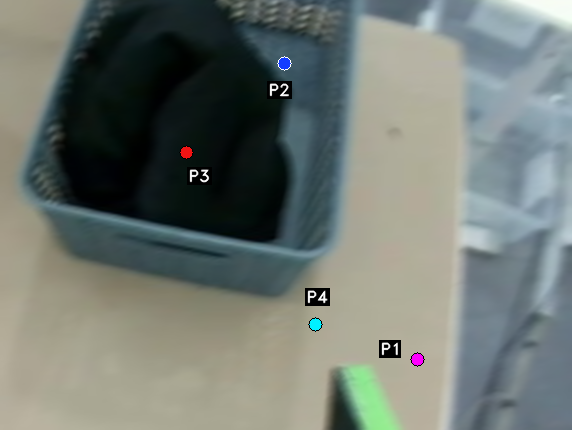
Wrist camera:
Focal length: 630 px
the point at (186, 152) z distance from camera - 418 millimeters
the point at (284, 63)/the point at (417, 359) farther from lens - the point at (284, 63)
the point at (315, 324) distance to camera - 530 millimeters
